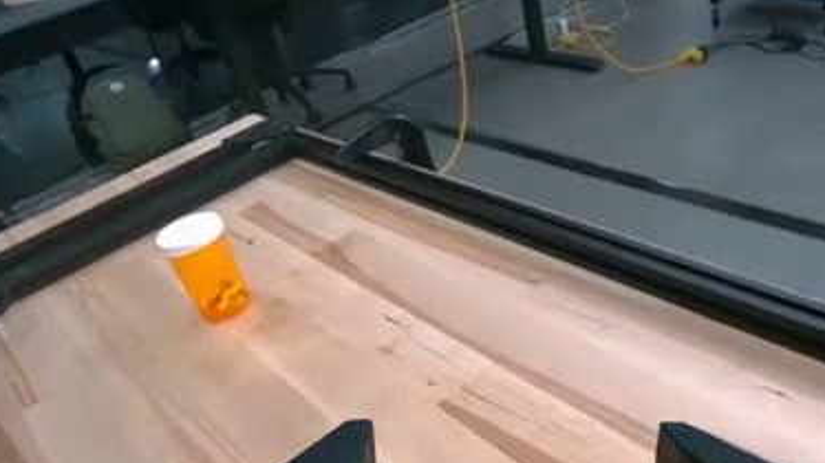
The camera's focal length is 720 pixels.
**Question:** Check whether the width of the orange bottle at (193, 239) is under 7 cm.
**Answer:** yep

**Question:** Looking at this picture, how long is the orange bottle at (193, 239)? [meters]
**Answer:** 0.074 m

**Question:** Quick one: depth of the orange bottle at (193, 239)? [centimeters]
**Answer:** 47.7 cm

